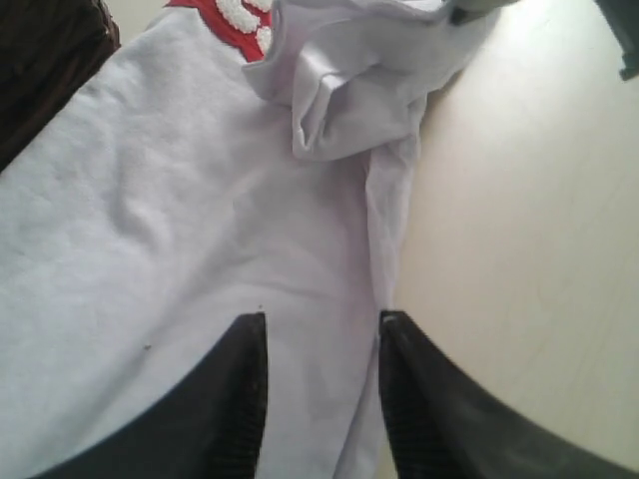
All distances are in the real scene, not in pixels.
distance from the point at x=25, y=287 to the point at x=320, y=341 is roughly 5.5 inches
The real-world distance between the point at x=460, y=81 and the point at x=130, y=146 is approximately 8.3 inches.
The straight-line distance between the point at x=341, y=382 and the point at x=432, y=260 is 3.3 inches.
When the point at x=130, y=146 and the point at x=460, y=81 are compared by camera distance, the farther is the point at x=460, y=81.
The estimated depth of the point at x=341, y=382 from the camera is 9.1 inches.
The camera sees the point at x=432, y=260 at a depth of 10.6 inches.
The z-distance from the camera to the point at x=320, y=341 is 9.4 inches.
